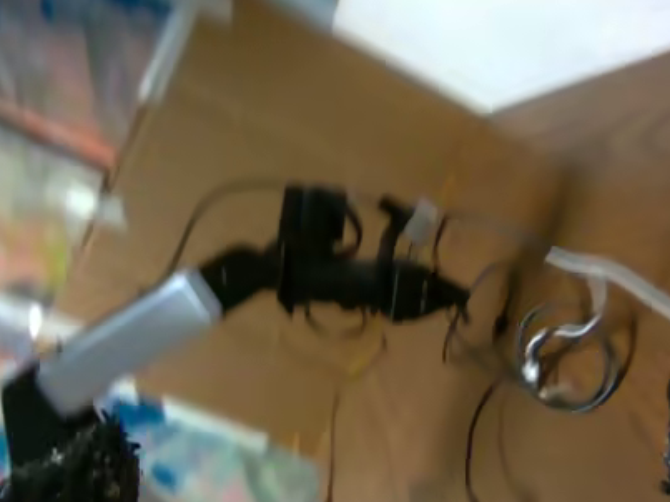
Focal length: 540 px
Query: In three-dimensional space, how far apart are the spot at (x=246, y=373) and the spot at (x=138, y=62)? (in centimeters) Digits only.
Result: 64.2
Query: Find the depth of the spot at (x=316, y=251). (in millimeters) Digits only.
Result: 575
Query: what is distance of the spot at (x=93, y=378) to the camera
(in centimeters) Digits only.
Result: 52.1
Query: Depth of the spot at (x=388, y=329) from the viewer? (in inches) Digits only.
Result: 40.9
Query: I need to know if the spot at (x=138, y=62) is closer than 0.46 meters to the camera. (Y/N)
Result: N
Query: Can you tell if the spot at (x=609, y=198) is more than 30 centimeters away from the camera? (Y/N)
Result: Y
